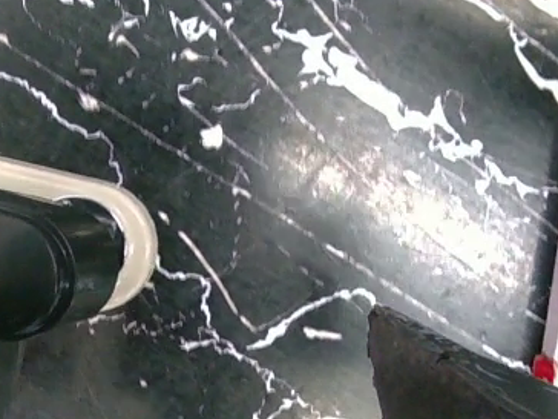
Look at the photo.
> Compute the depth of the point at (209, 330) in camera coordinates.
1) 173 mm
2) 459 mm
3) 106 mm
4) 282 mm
1)
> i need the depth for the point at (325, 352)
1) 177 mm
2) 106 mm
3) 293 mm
1)
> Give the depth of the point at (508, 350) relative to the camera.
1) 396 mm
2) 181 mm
2)
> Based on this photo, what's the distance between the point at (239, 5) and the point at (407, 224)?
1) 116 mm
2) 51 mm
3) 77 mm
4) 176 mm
3)
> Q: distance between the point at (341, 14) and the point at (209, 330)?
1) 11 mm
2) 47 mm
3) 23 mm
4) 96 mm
4)
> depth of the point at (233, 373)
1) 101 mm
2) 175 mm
2)
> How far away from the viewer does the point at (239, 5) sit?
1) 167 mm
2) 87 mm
1)
